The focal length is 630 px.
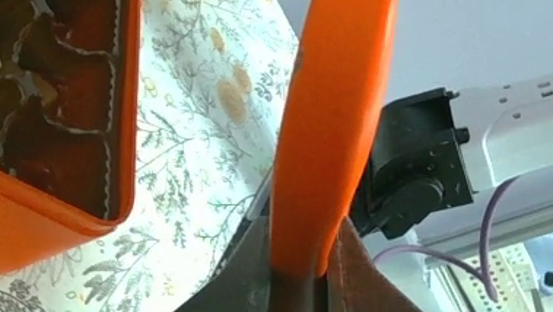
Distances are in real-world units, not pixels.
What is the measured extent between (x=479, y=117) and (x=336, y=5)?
14.52 inches

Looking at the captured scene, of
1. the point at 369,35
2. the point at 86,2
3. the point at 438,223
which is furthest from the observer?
the point at 438,223

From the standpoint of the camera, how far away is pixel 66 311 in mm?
279

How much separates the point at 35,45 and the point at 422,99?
0.940ft

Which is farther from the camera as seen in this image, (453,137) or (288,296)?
(453,137)

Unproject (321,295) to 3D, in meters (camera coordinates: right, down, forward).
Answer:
(0.008, 0.025, 0.114)

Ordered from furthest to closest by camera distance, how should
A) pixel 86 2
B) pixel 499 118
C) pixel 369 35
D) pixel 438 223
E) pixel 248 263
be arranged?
pixel 438 223
pixel 499 118
pixel 86 2
pixel 248 263
pixel 369 35

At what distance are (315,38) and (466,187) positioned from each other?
0.377 m

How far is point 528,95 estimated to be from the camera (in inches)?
16.67

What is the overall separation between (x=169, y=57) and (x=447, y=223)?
1.704 ft

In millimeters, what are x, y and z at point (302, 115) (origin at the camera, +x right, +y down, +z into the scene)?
(4, -6, 89)

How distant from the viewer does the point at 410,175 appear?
43.6 centimetres

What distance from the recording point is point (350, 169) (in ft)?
0.306

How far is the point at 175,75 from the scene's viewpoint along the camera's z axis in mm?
438

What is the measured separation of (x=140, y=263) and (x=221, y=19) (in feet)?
0.900

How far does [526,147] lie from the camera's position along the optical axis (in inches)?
16.50

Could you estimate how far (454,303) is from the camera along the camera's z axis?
91.9cm

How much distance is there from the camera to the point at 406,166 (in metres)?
0.436

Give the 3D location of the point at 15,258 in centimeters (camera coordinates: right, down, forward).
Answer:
(-9.7, 3.8, 24.0)

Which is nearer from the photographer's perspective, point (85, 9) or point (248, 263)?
point (248, 263)

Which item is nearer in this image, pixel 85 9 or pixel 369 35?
pixel 369 35

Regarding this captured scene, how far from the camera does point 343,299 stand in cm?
9.4

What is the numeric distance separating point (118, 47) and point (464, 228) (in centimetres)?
64.1
